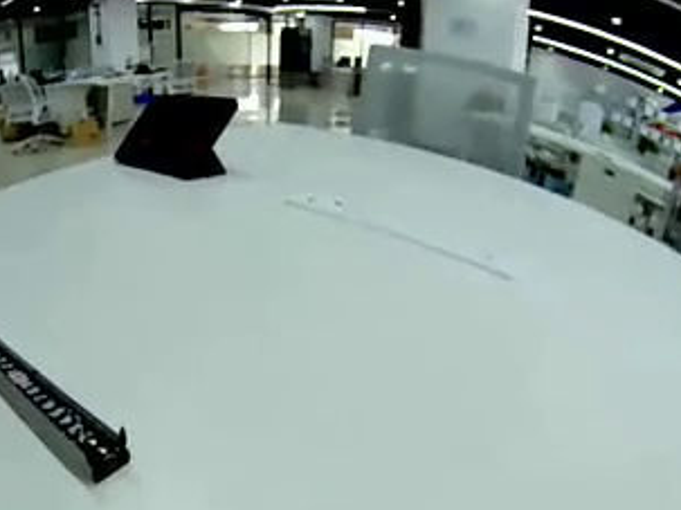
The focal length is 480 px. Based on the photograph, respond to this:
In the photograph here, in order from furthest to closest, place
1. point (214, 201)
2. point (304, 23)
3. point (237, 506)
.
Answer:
point (304, 23) > point (214, 201) > point (237, 506)

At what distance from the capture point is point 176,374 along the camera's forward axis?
0.902ft

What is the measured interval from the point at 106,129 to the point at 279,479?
4412 millimetres

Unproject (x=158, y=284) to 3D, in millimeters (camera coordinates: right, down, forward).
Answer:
(-149, 22, 372)

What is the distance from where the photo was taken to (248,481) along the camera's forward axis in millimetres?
211

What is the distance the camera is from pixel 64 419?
8.40 inches

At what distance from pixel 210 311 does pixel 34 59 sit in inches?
251.78

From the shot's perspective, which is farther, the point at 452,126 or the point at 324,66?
the point at 324,66

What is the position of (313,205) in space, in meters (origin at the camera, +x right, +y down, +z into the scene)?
(-0.031, -0.060, 0.578)

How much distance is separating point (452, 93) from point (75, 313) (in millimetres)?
1152

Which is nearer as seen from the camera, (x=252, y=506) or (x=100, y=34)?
(x=252, y=506)

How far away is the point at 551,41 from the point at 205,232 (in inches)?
260.67

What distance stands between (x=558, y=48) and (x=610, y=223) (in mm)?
6075

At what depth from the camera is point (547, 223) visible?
2.246ft

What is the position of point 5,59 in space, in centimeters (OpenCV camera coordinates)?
(-388.9, -280.3, 461.3)

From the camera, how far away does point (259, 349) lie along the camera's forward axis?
12.20 inches

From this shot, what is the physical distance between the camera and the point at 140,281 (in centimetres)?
37.4

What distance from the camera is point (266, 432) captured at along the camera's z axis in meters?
0.24

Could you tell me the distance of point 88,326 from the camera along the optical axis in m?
0.31

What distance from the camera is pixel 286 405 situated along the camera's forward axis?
0.868 ft

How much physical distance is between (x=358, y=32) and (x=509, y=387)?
6368 mm

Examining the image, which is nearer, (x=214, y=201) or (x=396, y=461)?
(x=396, y=461)

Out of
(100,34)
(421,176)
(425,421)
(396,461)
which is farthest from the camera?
(100,34)
